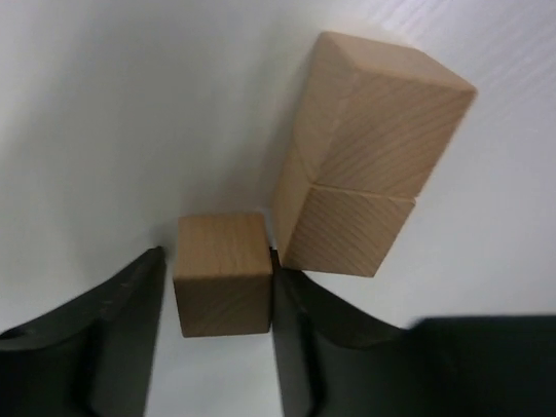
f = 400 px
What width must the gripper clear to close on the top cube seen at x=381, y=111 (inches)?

1.5

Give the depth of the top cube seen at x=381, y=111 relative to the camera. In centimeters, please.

9.0

